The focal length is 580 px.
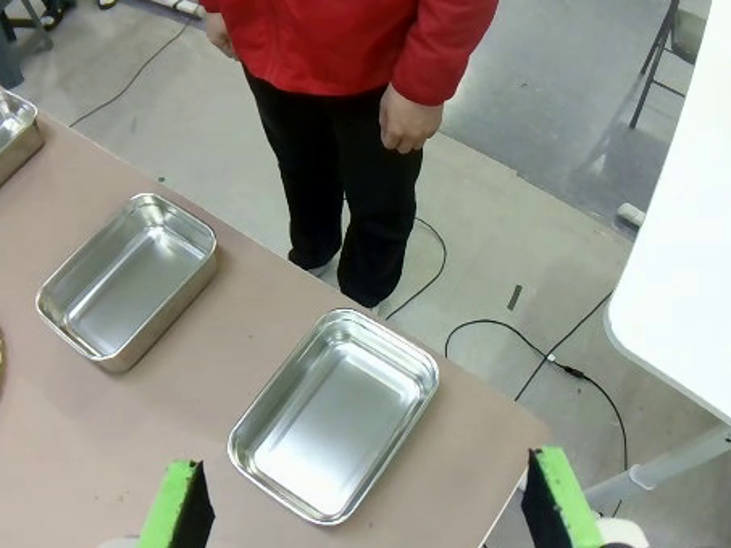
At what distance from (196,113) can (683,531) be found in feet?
6.79

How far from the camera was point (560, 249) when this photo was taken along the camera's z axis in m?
1.75

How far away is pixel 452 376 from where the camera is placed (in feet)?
1.89

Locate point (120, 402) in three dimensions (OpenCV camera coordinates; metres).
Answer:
(-0.247, 0.128, 0.543)

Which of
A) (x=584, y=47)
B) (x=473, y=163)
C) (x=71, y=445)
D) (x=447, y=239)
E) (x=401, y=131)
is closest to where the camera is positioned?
(x=71, y=445)

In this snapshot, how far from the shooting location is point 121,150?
191.3cm

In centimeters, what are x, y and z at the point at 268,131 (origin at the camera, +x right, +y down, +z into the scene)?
(-19.9, -29.9, 117.9)

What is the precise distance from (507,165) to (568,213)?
267 mm

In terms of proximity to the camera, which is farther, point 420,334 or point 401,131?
point 420,334

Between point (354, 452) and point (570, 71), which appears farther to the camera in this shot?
point (570, 71)

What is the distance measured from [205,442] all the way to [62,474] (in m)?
0.15

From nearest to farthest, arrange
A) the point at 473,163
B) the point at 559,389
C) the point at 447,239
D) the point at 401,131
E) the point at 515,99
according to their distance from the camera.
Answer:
the point at 401,131 < the point at 559,389 < the point at 447,239 < the point at 473,163 < the point at 515,99

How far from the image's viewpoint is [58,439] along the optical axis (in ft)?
1.70

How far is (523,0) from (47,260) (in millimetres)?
2541

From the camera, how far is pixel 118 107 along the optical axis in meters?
2.03

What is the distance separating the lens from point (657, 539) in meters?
1.27

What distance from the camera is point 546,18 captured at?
2.43 meters

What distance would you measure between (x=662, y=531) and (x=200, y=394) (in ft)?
4.32

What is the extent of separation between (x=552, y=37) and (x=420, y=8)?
198.5 cm

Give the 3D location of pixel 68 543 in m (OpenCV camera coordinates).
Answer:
(-0.282, 0.256, 0.462)

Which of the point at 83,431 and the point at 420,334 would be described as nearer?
the point at 83,431

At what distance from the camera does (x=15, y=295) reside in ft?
1.97

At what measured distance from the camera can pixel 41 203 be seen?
67.0cm
